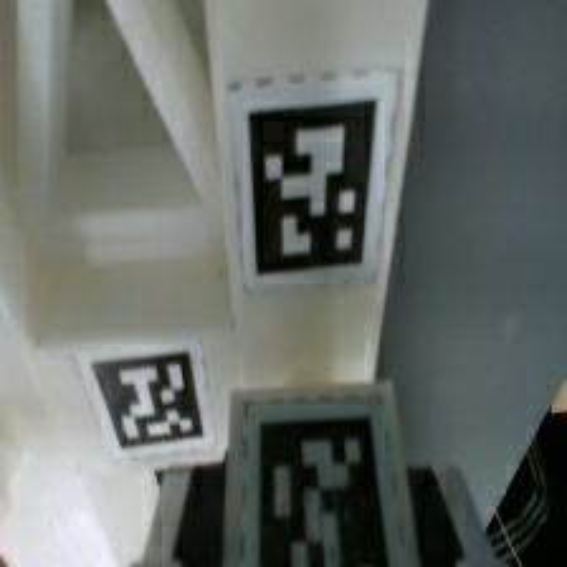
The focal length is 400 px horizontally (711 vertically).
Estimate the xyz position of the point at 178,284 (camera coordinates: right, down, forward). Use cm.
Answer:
(-2.5, 0.1, 9.0)

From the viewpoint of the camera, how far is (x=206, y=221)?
87 millimetres

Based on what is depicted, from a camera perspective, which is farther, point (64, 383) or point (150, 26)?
point (64, 383)

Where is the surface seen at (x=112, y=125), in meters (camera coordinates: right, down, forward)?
(-0.041, -0.020, 0.093)

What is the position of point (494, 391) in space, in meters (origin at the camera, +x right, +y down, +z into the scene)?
(0.156, 0.047, 0.302)

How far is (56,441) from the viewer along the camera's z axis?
0.102 meters

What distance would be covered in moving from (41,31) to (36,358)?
0.041 meters

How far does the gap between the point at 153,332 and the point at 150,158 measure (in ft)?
0.072

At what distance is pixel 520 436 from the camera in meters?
0.338

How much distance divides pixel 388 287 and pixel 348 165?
173mm

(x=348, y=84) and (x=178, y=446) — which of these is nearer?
(x=348, y=84)

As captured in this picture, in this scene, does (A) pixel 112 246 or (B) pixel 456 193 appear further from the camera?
(B) pixel 456 193

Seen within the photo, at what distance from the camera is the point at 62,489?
0.112 metres

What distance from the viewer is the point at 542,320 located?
26.9cm

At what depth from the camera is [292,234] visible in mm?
79

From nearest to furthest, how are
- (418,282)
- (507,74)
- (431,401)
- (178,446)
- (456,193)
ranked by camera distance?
(178,446), (507,74), (456,193), (418,282), (431,401)

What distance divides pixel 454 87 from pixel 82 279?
16.0 centimetres

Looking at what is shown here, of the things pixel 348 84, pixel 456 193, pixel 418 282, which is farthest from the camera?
pixel 418 282

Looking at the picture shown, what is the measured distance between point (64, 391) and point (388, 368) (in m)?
0.220

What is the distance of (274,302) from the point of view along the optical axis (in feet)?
0.283

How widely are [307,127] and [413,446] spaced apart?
0.293 m

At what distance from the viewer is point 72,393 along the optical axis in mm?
94

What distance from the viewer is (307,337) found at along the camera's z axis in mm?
92
